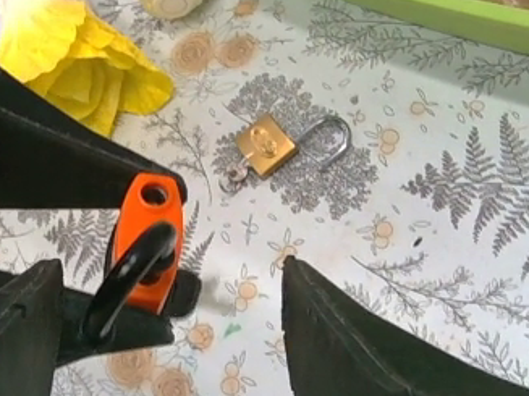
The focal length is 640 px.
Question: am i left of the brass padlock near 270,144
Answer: Yes.

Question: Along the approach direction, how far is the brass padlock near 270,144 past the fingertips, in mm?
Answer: 215 millimetres.

